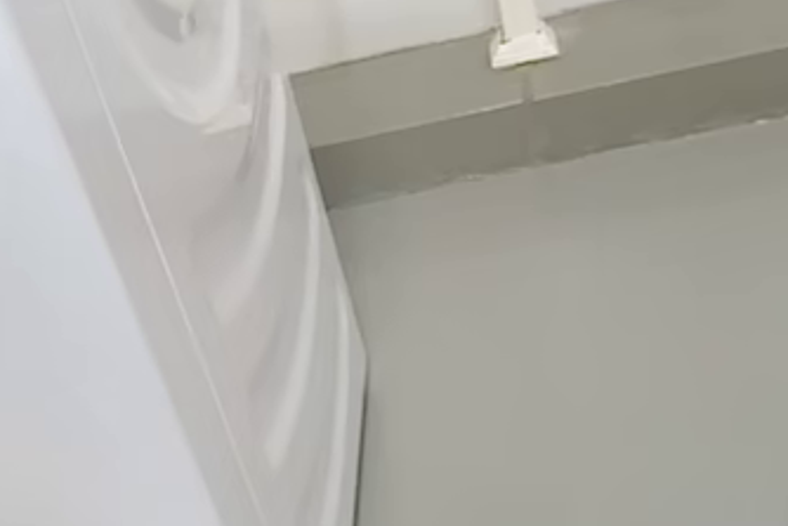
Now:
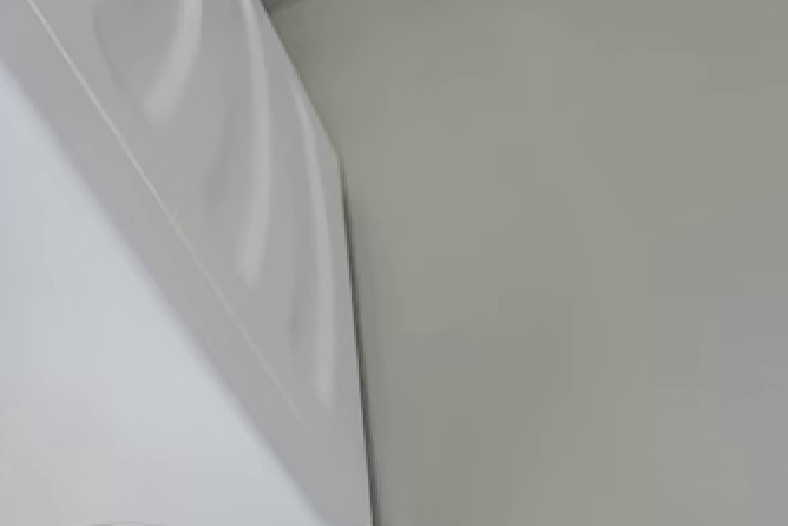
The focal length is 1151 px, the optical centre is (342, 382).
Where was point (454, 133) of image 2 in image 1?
[474, 357]
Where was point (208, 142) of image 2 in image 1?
[258, 336]
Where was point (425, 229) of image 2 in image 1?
[432, 441]
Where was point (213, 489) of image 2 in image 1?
out of view
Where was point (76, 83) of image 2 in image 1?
[162, 276]
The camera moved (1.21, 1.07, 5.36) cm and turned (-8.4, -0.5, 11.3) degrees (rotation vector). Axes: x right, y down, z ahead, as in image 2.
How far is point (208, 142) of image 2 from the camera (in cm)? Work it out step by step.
In image 1: (258, 336)
Lens distortion: small
Corrected for the turn = (258, 336) rotated by (8.4, 0.5, -11.3) degrees = (243, 183)
Parallax in y = 183 - 142 = 41 px
Pixels from centre = 183 - 382 = -199 px
Depth = (focal length * move down - pixels from centre * move ahead) / parallax = (1151 * 1.07 - (-199) * 5.36) / 41 = (1231.57 - (-1066.64)) / 41 = 2298.21 / 41 = 56.1 cm
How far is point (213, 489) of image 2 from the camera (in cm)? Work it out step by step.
In image 1: out of view, so can't triangulate
Depth ≈ 51.6 cm
